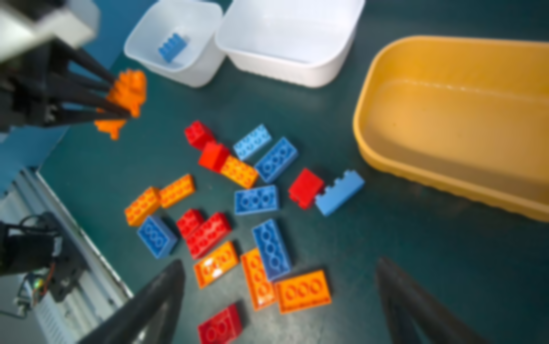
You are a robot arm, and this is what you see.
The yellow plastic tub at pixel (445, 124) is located 304 millimeters from the end effector's fingertips.
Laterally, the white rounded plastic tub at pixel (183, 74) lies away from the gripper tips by 179 millimeters to the left.
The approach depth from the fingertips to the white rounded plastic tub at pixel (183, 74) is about 348 millimeters.
